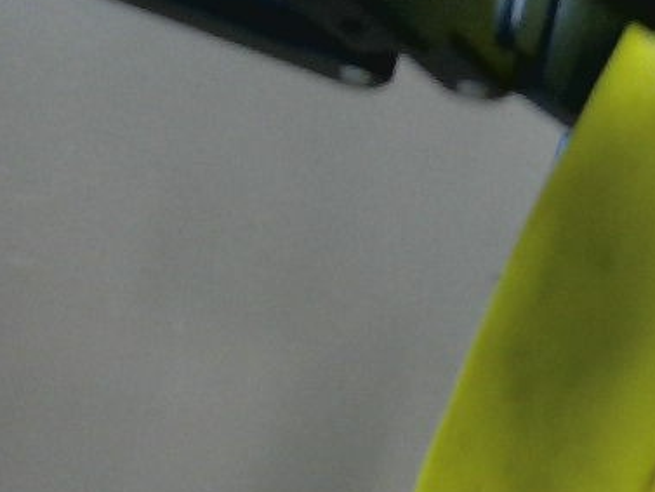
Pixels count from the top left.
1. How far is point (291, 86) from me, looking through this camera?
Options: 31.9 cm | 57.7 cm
31.9 cm
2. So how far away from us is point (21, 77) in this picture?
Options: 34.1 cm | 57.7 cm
34.1 cm
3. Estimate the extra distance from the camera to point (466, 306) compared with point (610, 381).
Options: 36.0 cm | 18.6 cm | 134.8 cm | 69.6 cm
18.6 cm
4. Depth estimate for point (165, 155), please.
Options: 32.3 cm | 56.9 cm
32.3 cm
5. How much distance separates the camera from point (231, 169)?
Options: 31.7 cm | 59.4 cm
31.7 cm
